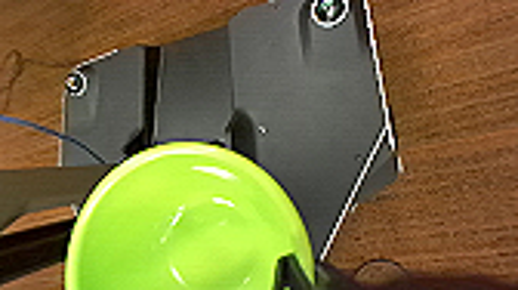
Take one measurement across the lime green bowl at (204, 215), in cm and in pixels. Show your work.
Real span ≈ 11.6 cm
Edge pixels: (78, 215), (300, 215)
Span in pixels = 300 - 78 = 222 px
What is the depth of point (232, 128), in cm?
43.2
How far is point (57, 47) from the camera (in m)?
0.896
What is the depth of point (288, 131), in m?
0.429
